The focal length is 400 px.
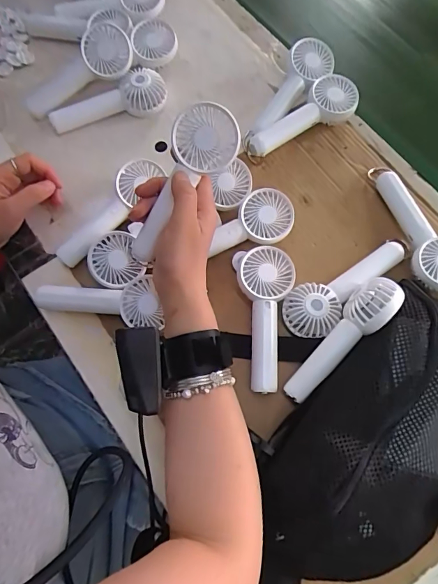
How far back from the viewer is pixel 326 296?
39.4cm

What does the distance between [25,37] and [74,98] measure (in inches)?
5.41

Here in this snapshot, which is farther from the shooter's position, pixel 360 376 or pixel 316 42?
pixel 316 42

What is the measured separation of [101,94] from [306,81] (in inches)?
9.81

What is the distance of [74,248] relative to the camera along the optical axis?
1.375ft

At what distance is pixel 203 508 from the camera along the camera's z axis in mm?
291

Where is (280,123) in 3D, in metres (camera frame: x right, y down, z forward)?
(0.070, -0.193, 0.457)

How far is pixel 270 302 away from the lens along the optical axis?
0.39 m

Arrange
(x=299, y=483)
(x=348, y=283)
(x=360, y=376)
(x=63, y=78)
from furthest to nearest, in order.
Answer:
(x=63, y=78)
(x=348, y=283)
(x=360, y=376)
(x=299, y=483)

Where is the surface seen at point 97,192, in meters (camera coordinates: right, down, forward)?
(-0.145, -0.119, 0.478)

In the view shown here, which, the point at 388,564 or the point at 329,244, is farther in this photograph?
the point at 329,244

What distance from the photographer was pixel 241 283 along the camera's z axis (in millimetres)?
401

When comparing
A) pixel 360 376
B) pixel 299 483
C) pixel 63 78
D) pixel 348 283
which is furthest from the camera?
pixel 63 78

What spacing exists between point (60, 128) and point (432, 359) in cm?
47.3

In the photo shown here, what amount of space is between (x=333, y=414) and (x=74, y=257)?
0.982 feet

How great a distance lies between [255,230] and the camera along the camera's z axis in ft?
1.39

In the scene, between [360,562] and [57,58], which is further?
[57,58]

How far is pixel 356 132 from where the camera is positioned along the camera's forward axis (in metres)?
0.49

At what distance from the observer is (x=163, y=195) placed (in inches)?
14.07

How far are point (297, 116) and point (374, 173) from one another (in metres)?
0.11

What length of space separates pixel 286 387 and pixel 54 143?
395 millimetres

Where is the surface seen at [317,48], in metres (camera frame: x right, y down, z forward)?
(0.120, -0.297, 0.484)

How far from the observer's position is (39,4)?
0.54 m
